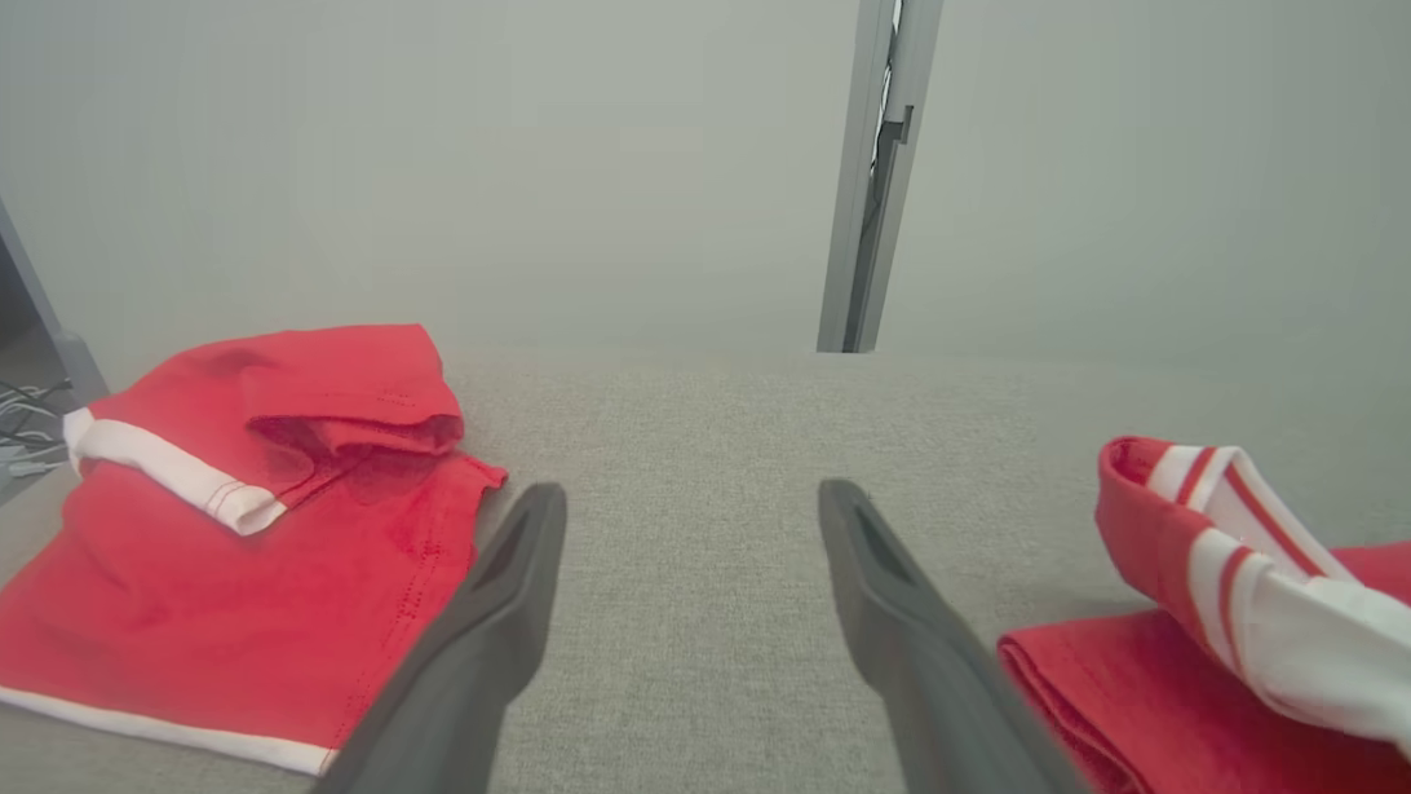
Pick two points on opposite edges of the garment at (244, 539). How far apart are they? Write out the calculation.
Physical size ≈ 18.0 cm
Opposite edges: (142, 736), (355, 327)
Size in pixels = √((355 - 142)² + (736 - 327)²) = 461 px
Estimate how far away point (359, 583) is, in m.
0.23
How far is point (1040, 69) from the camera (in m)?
0.61
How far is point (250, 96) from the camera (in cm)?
64.2
